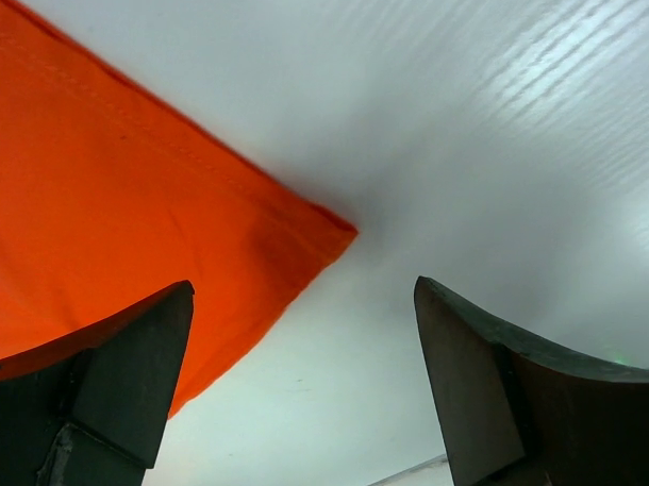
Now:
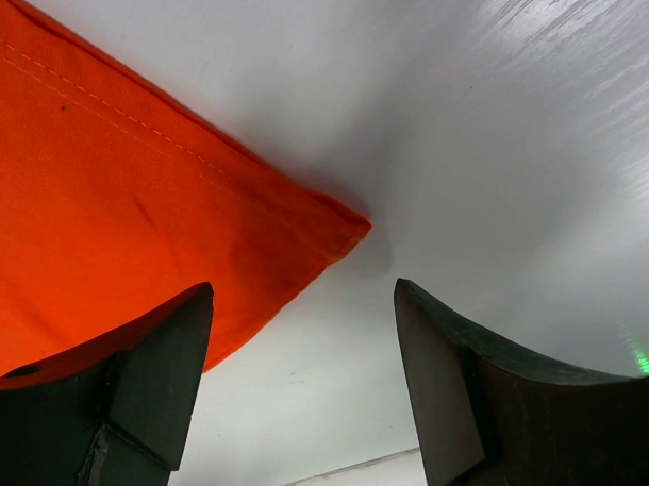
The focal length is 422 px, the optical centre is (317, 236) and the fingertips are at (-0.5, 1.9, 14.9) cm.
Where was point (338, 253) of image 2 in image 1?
[332, 255]
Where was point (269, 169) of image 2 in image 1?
[277, 184]
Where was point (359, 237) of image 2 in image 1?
[348, 241]
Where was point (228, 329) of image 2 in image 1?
[242, 329]
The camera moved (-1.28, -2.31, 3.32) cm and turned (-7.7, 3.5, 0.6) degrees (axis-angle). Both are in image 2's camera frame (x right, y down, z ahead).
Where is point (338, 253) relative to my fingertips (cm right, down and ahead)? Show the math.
Match in image 1: (332, 255)
Lens distortion: small
Without the rotation = (332, 255) rotated by (7.7, -3.5, -0.6) degrees = (306, 198)
Shift in y = 198 − 253 = -55 px
Pixels from centre = 198 − 236 = -38 px
Depth = (focal length × move down − pixels from centre × move ahead) / shift = (422 × (-2.31) − (-38) × 3.32) / (-55) = (-974.82 − (-126.16)) / (-55) = -848.66 / (-55) = 15.4 cm
Right of the camera = (x − centre x) × depth / focal length = (338 − 317) × 15.4 / 422 = 0.8 cm
Down from the camera = (y − centre y) × depth / focal length = (253 − 236) × 15.4 / 422 = 0.6 cm
From the fingertips = (right, down, depth) − fingertips = (0.8, 0.6, 15.4) − (-0.5, 1.9, 14.9) = (1.3, -1.3, 0.5) cm
Would the fingertips close on that exact spot? maybe
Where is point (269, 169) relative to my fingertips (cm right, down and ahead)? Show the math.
Match in image 1: (277, 184)
Lens distortion: small
Without the rotation = (277, 184) rotated by (7.7, -3.5, -0.6) degrees = (248, 125)
Shift in y = 125 − 169 = -44 px
Pixels from centre = 125 − 236 = -111 px
Depth = (focal length × move down − pixels from centre × move ahead) / shift = (422 × (-2.31) − (-111) × 3.32) / (-44) = (-974.82 − (-368.52)) / (-44) = -606.3 / (-44) = 13.8 cm
Right of the camera = (x − centre x) × depth / focal length = (269 − 317) × 13.8 / 422 = -1.6 cm
Down from the camera = (y − centre y) × depth / focal length = (169 − 236) × 13.8 / 422 = -2.2 cm
From the fingertips = (right, down, depth) − fingertips = (-1.6, -2.2, 13.8) − (-0.5, 1.9, 14.9) = (-1.1, -4.1, -1.1) cm
Would the fingertips close on that exact spot? no
